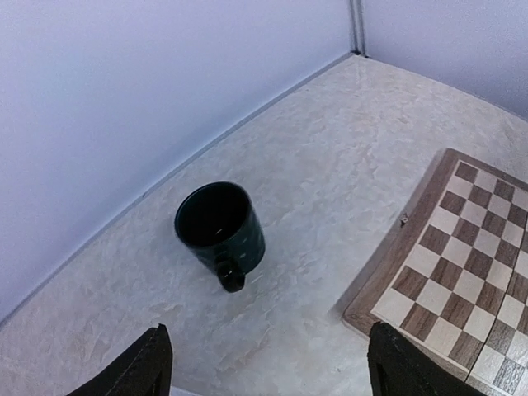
Is the dark mug located at x=217, y=224 located at the right of the gripper, in this picture? -> Nope.
How much more must the gripper move forward for its fingers to be level with the dark mug located at x=217, y=224? Report lengths in centimeters. -> 25.3 cm.
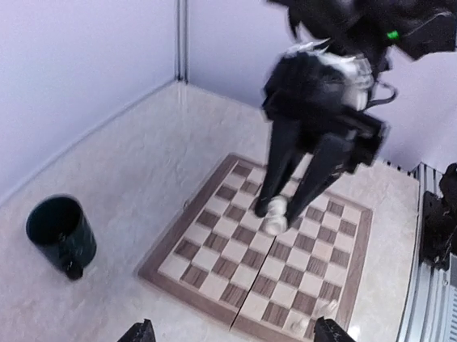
Is the black cup located at x=59, y=230 located at the right of the gripper, in this picture? -> Nope.
How much more must the gripper move forward for its fingers to be level with the black cup located at x=59, y=230? Report lengths in centimeters. -> 26.1 cm.
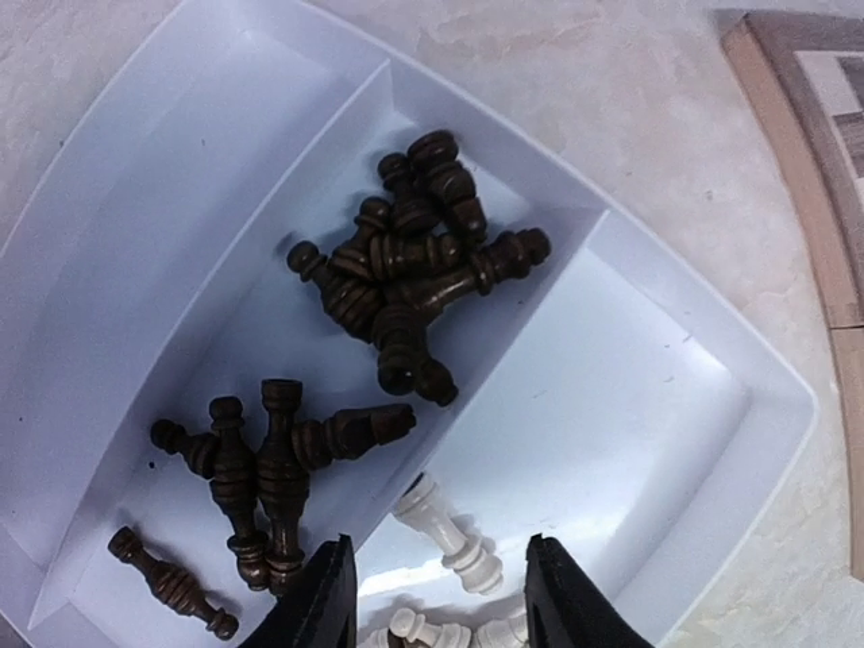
Is the white tray located at x=635, y=428 located at the right of the gripper, in this picture? -> Yep.
How much more must the gripper move forward for its fingers to be level with the white tray located at x=635, y=428? Report lengths in centimeters. -> 6.3 cm.
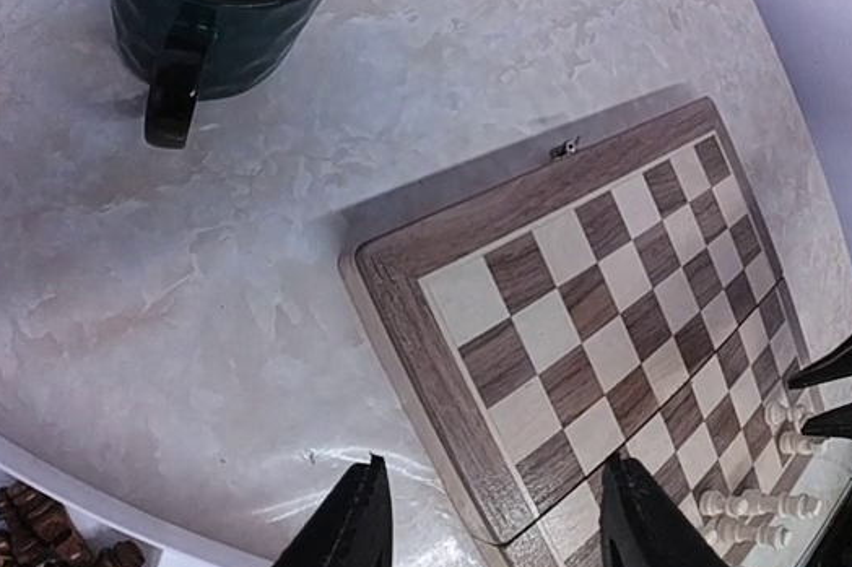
Is the pawn located at x=119, y=562 located at the right of the gripper, in this picture? -> Nope.
How much more must the gripper move forward for its fingers to be level with the pawn located at x=119, y=562? Report lengths in centimeters. -> 1.3 cm.
